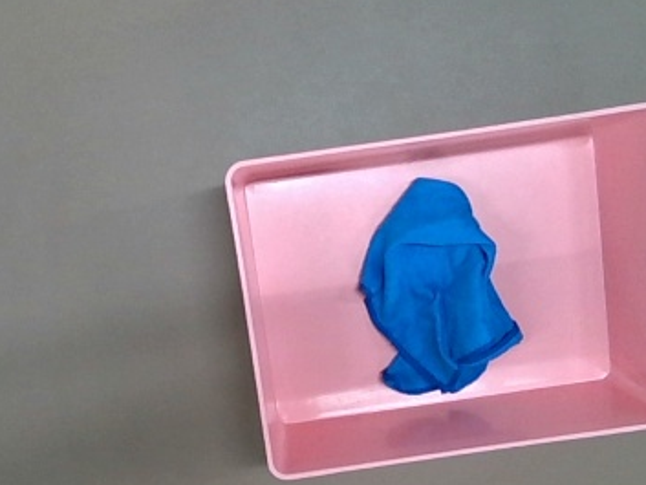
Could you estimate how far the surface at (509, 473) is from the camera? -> It's roughly 64.6 centimetres from the lens.
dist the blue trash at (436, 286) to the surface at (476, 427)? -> approx 12.0 centimetres
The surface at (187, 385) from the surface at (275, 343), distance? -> roughly 8.7 centimetres
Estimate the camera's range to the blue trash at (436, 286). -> It's about 60.7 centimetres away.
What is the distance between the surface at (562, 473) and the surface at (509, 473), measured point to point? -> roughly 4.9 centimetres
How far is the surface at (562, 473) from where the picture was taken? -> Around 65.0 centimetres.
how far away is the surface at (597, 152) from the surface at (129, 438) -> They're about 47.6 centimetres apart.
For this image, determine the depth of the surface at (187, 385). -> 61.4 centimetres from the camera.
